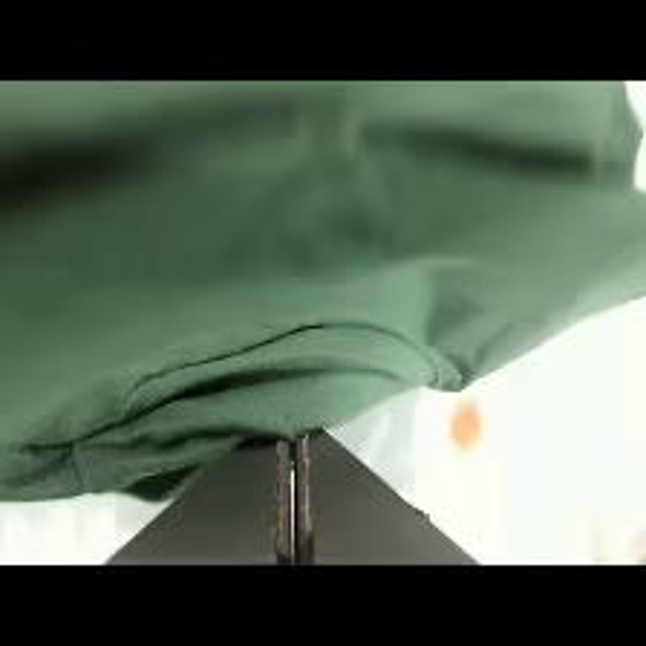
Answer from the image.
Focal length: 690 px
### Along the camera's optical axis, how much farther is the point at (575, 385) than the point at (471, 529)? Roughly is fine.
Around 0.09 m deeper.

### Could you estimate how far the point at (552, 497) is from the camera? Roughly is fine.
0.56 m from the camera.

### Determine whether the point at (376, 454) or the point at (621, 529) is closer to the camera.
The point at (376, 454), by the look of it.

### Please estimate how far the point at (621, 529) lies from the point at (552, 497). Roughly is fine.
About 0.12 m.

### i need the depth for the point at (367, 422)
Roughly is fine.
It's about 0.43 m away.

### Would the point at (540, 488) be more than 0.95 m from the camera in this shot? Reply YES or NO.
NO

### The point at (575, 385) and the point at (540, 488): distance? Roughly is fine.
approx 0.10 m

